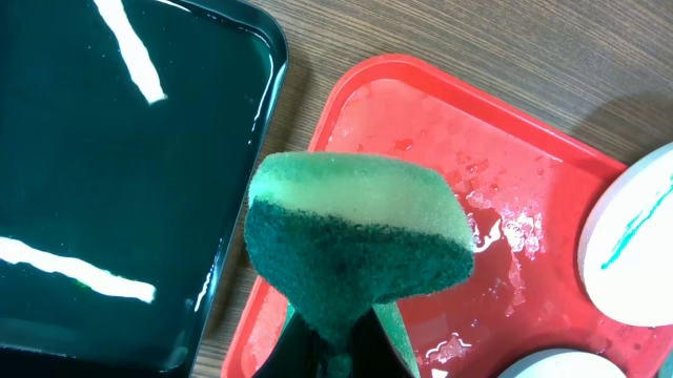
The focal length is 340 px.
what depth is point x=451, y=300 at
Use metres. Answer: 0.291 m
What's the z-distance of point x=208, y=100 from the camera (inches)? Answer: 8.7 in
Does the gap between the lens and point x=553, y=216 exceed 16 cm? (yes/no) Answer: Yes
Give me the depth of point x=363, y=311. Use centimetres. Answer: 7.7 cm
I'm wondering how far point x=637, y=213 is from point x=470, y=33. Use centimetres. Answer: 21.0 cm
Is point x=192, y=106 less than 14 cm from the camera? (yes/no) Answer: No
